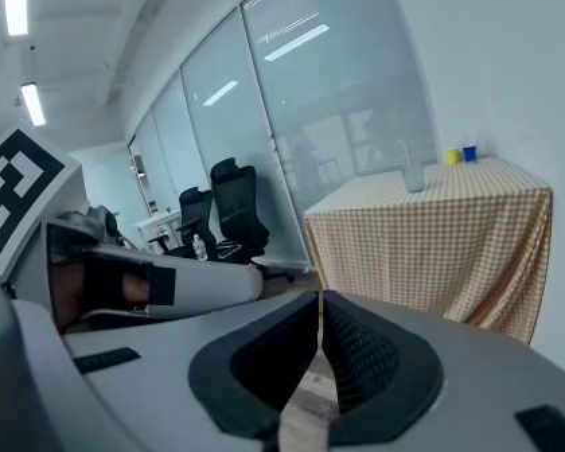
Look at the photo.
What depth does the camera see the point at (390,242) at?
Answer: 0.61m
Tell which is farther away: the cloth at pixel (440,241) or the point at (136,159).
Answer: the point at (136,159)
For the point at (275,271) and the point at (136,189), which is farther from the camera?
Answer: the point at (136,189)
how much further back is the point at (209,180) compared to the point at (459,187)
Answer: 1.74m
